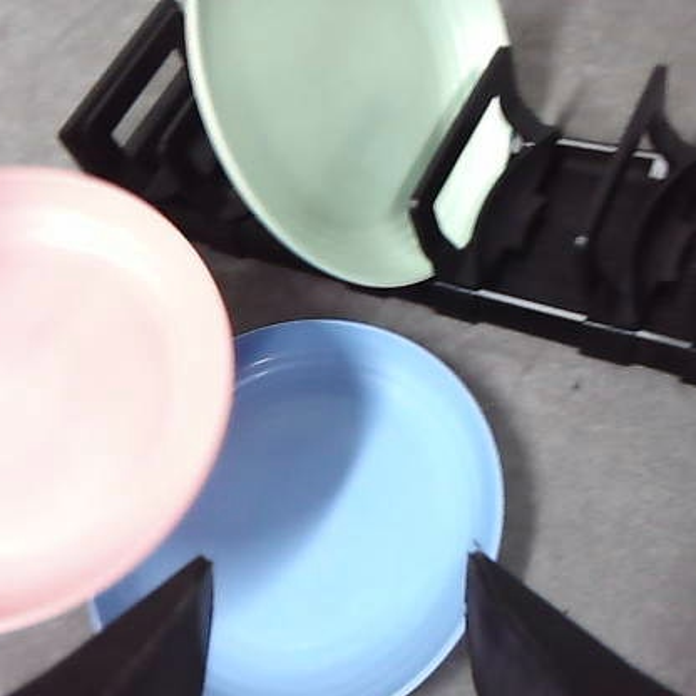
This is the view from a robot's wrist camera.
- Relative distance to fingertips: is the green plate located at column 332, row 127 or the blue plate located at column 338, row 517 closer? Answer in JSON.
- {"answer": "blue plate"}
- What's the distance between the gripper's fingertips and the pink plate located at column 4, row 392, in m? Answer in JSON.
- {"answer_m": 0.246}
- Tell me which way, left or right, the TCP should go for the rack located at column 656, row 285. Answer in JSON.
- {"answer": "right"}
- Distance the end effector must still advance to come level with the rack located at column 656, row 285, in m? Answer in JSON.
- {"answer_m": 0.246}
